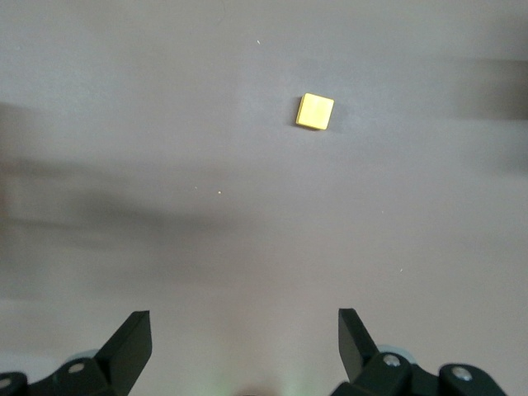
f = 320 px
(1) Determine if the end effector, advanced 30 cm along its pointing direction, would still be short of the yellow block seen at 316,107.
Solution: yes
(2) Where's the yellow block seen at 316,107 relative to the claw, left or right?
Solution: right
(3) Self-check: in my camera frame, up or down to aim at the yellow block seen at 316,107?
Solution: up
